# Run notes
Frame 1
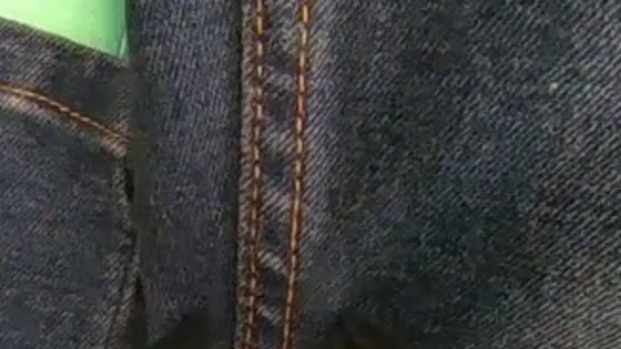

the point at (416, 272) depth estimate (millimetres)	106
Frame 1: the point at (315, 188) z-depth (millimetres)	104
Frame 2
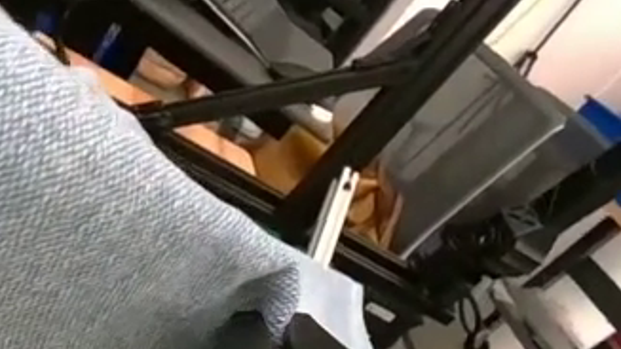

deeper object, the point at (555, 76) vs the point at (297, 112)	point at (555, 76)
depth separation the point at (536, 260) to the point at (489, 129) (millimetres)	705
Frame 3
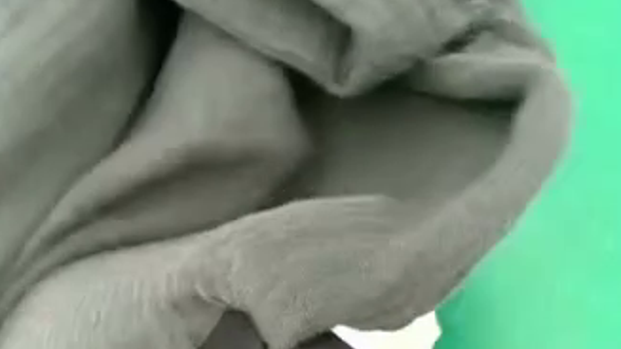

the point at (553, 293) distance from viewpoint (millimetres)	394
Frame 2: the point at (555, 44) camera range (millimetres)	3493
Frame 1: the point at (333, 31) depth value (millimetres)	102
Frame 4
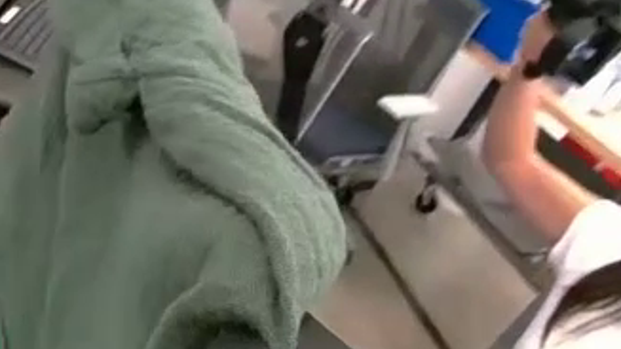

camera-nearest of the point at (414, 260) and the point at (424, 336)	point at (424, 336)
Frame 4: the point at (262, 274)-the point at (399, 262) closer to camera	point at (262, 274)
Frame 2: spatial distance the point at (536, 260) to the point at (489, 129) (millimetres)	743
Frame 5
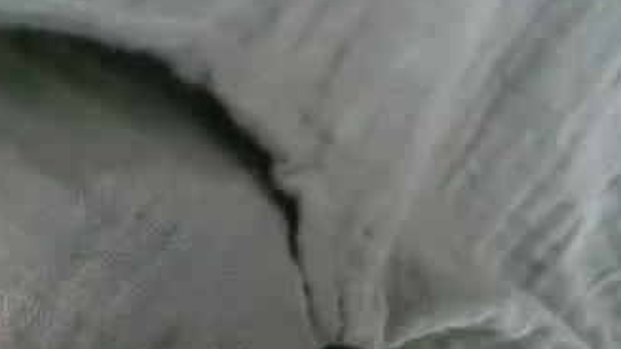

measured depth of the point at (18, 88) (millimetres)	89
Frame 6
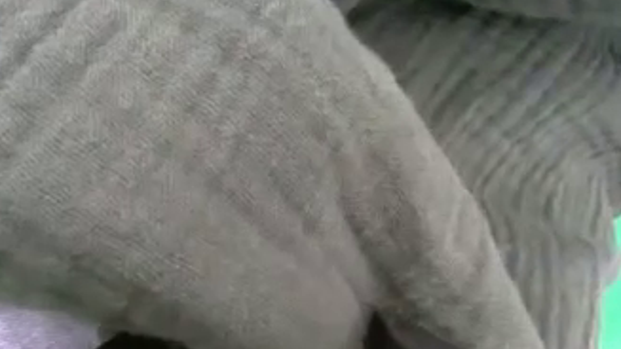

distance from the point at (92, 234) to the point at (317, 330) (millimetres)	37
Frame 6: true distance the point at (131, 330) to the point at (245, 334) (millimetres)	16
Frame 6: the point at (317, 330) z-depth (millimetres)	93
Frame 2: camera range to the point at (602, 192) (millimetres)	738
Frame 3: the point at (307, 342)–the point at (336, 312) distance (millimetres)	10
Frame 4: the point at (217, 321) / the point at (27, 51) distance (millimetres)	1154
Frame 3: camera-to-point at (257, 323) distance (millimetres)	93
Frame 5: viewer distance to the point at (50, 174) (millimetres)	86
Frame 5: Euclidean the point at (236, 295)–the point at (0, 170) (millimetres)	39
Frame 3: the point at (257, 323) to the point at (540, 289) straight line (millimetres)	338
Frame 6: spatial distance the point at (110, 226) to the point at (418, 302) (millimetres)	55
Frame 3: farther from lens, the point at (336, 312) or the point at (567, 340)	point at (567, 340)
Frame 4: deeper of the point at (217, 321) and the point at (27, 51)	point at (27, 51)
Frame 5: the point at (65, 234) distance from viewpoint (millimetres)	84
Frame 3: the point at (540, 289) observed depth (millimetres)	395
